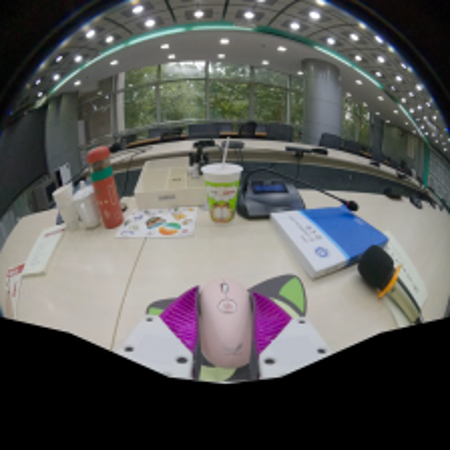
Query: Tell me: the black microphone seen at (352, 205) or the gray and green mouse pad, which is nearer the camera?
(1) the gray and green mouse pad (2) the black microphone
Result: (1) the gray and green mouse pad
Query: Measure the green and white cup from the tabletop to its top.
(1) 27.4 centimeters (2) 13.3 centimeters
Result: (2) 13.3 centimeters
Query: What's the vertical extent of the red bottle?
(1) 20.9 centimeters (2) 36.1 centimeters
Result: (1) 20.9 centimeters
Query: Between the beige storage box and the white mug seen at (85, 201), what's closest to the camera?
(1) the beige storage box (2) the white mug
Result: (2) the white mug
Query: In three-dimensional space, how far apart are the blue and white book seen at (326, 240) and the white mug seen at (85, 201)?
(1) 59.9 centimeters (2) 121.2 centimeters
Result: (1) 59.9 centimeters
